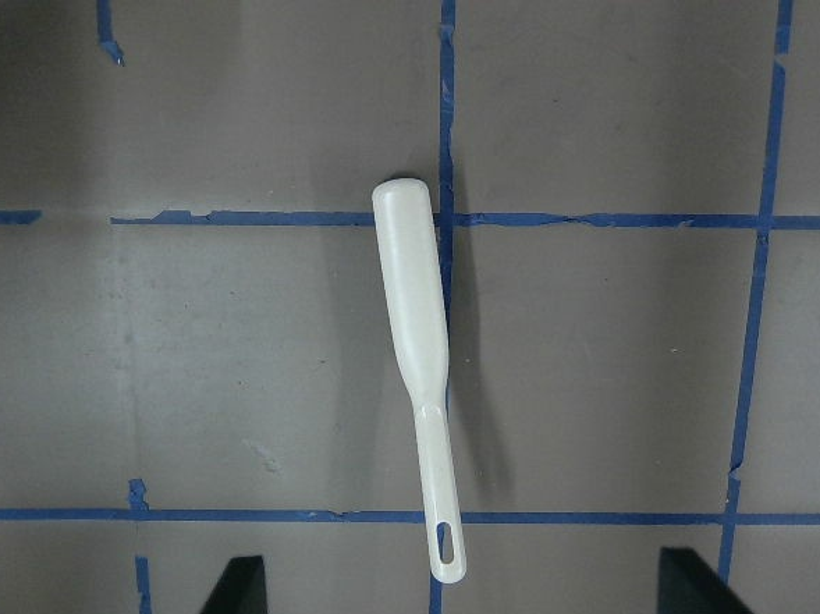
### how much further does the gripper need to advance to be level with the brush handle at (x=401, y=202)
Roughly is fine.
30 cm

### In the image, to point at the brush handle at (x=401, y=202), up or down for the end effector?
Up

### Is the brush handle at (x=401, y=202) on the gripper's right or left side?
Left

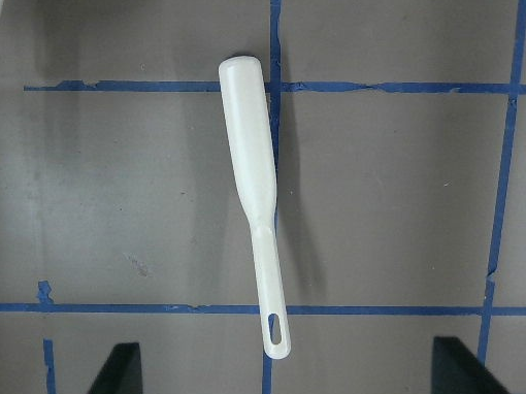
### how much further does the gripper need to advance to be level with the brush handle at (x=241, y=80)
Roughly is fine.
29 cm

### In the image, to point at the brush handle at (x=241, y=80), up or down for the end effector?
Up

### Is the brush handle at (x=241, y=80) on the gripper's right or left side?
Left

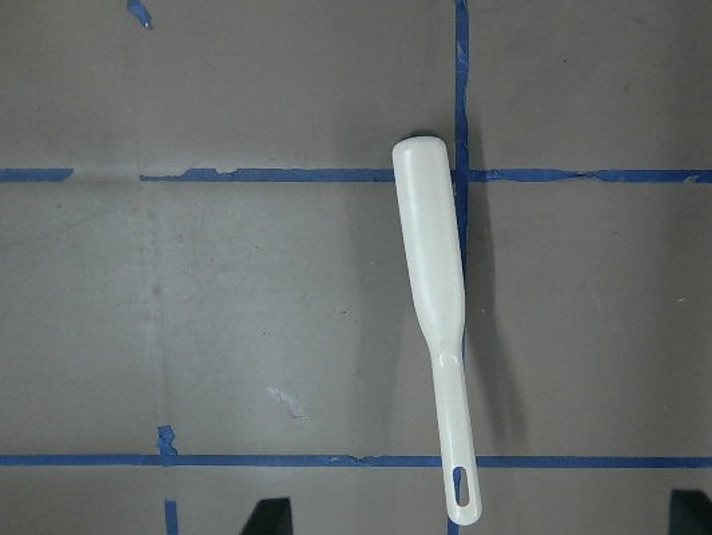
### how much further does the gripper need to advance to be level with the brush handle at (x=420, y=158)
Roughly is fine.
29 cm

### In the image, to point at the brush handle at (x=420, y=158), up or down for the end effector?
Up

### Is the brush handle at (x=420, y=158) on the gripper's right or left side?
Left

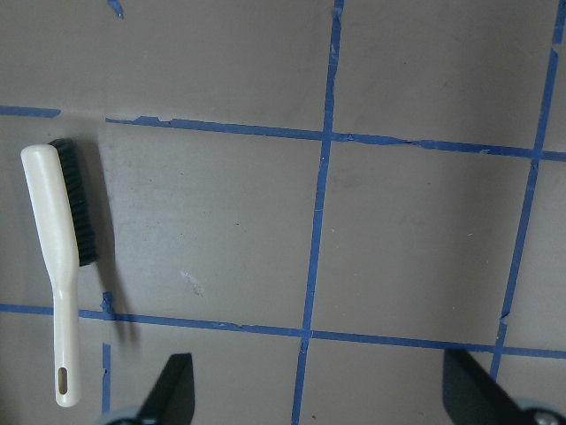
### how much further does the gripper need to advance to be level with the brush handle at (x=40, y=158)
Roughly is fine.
27 cm

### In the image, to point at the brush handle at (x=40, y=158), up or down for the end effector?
Up

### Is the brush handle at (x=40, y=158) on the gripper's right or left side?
Left

